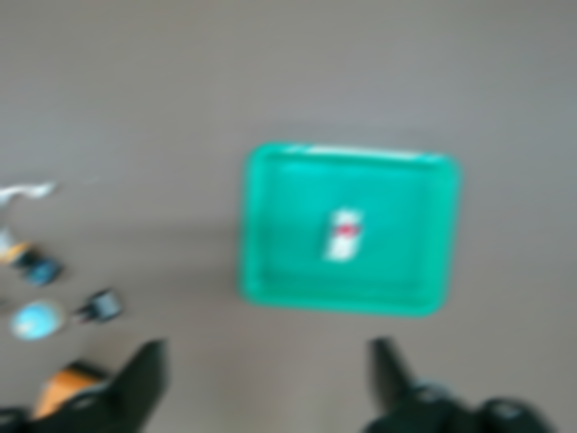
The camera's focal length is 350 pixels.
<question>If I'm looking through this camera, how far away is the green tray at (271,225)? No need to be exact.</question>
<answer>59 centimetres</answer>
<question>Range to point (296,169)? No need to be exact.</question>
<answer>58 centimetres</answer>
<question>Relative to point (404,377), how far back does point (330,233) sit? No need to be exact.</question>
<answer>46 centimetres</answer>
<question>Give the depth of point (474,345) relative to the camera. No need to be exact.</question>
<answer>60 centimetres</answer>
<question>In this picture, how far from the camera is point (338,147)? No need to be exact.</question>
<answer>57 centimetres</answer>
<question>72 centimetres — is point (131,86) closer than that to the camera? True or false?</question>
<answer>true</answer>
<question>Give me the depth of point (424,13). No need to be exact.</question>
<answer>54 centimetres</answer>
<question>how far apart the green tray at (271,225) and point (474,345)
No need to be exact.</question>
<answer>41 centimetres</answer>
